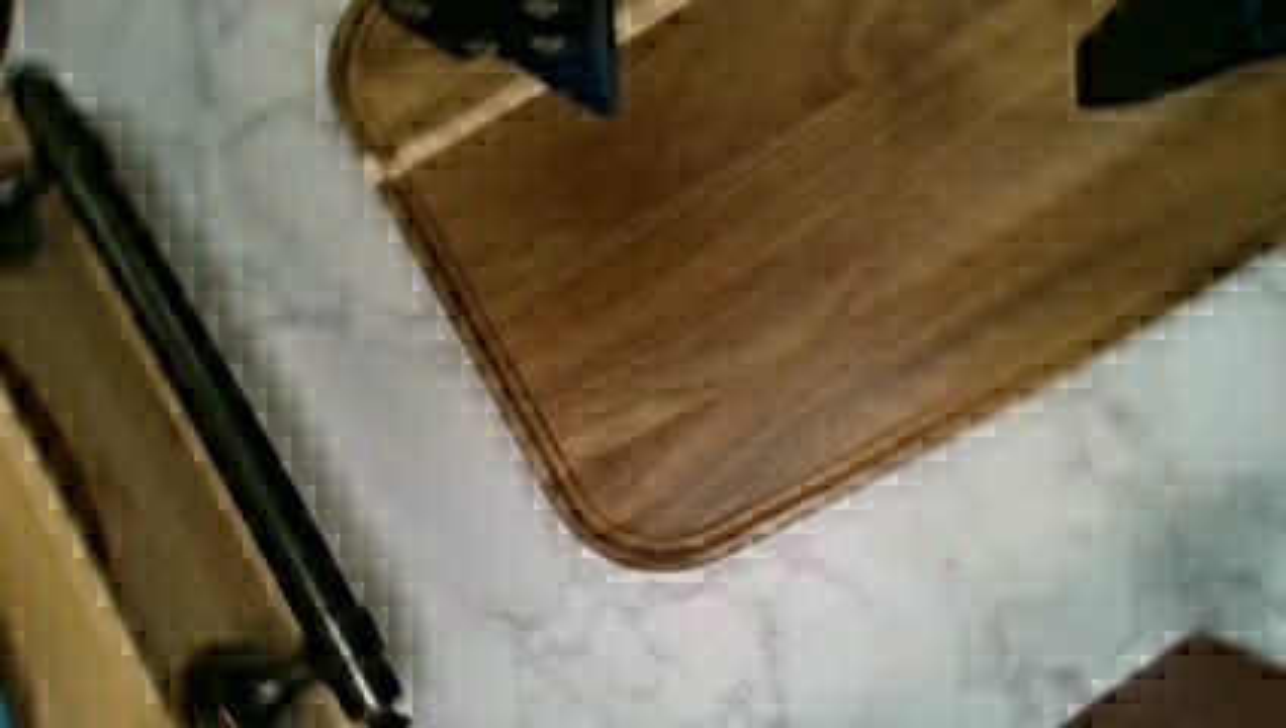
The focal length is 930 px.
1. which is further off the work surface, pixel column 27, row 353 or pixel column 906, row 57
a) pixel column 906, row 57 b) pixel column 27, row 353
b
